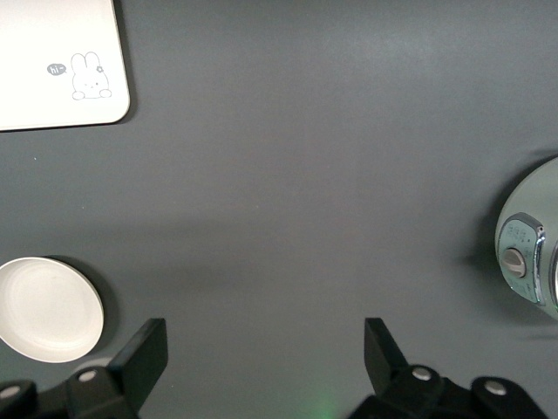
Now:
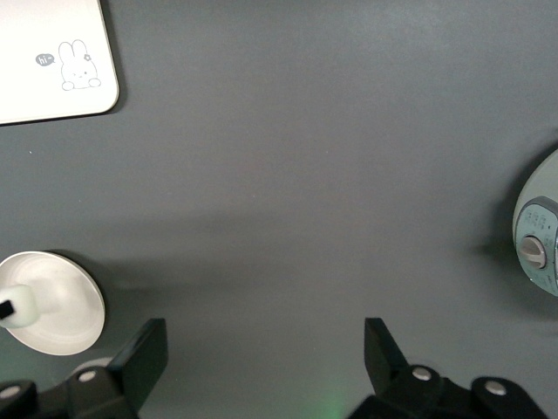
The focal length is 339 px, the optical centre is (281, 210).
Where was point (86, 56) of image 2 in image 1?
[99, 67]
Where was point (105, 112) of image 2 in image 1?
[115, 122]
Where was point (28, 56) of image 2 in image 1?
[38, 65]
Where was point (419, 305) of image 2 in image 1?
[409, 311]
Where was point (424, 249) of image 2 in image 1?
[415, 259]
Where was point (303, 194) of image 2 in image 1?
[305, 205]
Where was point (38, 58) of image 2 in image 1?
[50, 67]
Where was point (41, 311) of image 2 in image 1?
[36, 317]
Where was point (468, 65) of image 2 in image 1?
[458, 92]
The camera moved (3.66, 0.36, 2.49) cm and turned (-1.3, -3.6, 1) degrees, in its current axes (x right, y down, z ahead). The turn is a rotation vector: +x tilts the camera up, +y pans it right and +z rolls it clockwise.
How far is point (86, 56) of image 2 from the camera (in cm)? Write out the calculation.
Match in image 1: (99, 67)
Lens distortion: small
With the camera's turn undone = (99, 67) rotated by (1.3, 3.6, -1) degrees = (122, 65)
Disparity in x = 122 - 86 = 36 px
Pixels from centre = 122 - 281 = -159 px
Depth = (focal length * move right - pixels from centre * move ahead) / disparity = (339 * 3.66 - (-159) * 2.49) / 36 = (1240.74 - (-395.91)) / 36 = 1636.65 / 36 = 45.5 cm
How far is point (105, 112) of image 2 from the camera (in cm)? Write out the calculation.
Match in image 1: (115, 122)
Lens distortion: small
With the camera's turn undone = (115, 122) rotated by (1.3, 3.6, -1) degrees = (138, 119)
Disparity in x = 138 - 105 = 33 px
Pixels from centre = 138 - 281 = -143 px
Depth = (focal length * move right - pixels from centre * move ahead) / disparity = (339 * 3.66 - (-143) * 2.49) / 33 = (1240.74 - (-356.07)) / 33 = 1596.81 / 33 = 48.4 cm
